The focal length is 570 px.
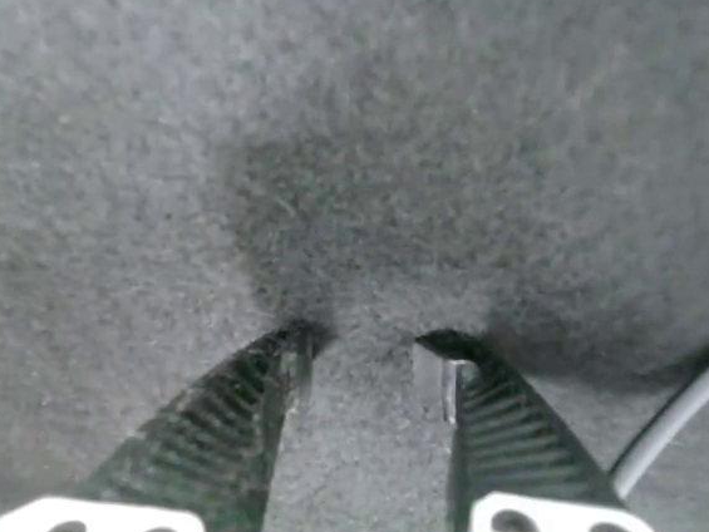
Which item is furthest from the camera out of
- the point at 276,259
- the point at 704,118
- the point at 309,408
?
the point at 309,408

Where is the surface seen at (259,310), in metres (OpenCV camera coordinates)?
(-0.024, 0.011, 0.146)

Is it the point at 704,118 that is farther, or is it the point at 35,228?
the point at 35,228

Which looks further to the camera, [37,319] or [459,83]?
[37,319]

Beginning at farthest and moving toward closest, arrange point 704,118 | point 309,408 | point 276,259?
point 309,408 → point 276,259 → point 704,118

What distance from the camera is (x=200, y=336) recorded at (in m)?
0.152

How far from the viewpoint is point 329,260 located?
13.6cm

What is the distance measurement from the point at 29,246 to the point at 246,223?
5.6 centimetres

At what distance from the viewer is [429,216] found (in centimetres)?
12.8

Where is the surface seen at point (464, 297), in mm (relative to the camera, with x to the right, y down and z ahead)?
(27, 8, 138)

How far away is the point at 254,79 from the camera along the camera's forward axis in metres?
0.115

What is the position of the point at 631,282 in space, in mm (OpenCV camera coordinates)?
(64, 4, 133)

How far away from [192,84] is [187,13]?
0.014 metres

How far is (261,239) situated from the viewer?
0.135 meters

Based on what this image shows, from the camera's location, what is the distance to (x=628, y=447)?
0.148 m

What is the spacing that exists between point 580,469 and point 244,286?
8.7 centimetres

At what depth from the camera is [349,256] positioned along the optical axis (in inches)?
5.32

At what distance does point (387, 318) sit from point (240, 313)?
0.038m

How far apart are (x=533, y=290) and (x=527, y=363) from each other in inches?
0.89

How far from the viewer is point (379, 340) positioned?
14.8 cm

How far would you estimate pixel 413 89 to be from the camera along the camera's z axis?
4.47 inches

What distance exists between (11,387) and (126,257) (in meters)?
0.064

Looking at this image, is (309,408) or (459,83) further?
(309,408)
